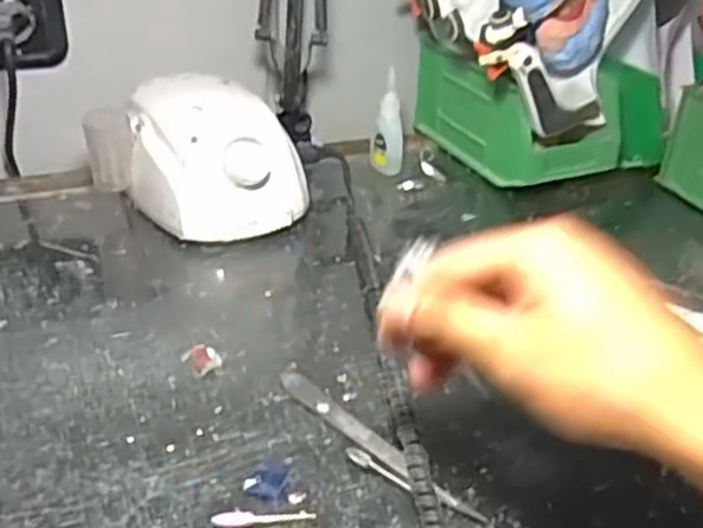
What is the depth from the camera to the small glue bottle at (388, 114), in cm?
65.3
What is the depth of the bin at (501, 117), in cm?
69.7
